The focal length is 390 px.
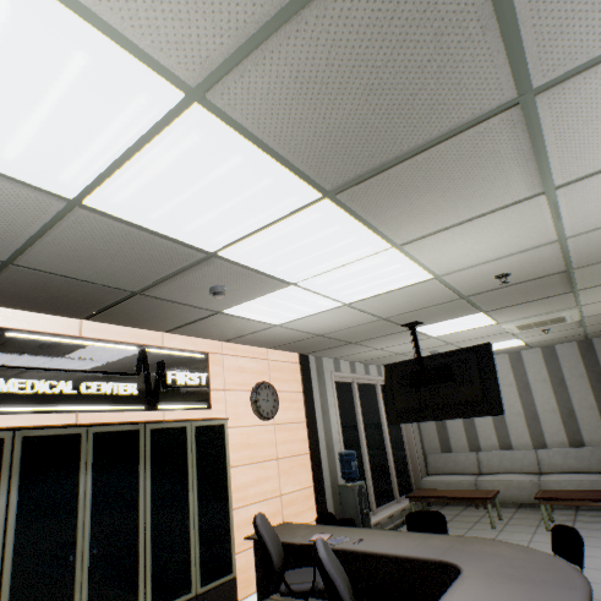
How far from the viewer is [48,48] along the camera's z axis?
1267mm

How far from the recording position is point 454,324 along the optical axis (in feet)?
20.0

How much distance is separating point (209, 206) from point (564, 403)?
377 inches

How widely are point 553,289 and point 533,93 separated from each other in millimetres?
3654

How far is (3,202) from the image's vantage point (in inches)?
77.3

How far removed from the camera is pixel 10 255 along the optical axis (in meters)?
2.47

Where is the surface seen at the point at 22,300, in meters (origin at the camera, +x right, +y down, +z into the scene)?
(-2.41, 0.00, 3.21)

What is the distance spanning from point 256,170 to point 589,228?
275cm

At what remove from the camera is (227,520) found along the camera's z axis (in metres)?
4.04

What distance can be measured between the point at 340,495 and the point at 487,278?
444 cm

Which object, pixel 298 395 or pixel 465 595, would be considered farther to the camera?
pixel 298 395

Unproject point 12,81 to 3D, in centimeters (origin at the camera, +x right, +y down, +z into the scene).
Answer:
(-103, -78, 135)

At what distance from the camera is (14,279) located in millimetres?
2814

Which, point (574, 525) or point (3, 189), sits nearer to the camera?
point (3, 189)

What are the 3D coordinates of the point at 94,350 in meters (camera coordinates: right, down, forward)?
(-2.13, 0.52, 3.86)

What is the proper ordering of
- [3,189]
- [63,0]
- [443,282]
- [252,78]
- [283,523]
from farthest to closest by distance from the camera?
[283,523] → [443,282] → [3,189] → [252,78] → [63,0]

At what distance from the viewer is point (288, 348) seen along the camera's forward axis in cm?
639

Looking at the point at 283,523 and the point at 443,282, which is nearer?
the point at 443,282

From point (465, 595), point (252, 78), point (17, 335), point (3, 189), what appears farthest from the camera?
point (17, 335)

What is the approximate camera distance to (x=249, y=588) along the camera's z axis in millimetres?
4685

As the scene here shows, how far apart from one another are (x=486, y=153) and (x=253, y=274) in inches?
73.3

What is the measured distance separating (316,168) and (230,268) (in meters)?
1.31

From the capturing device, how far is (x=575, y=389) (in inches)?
350
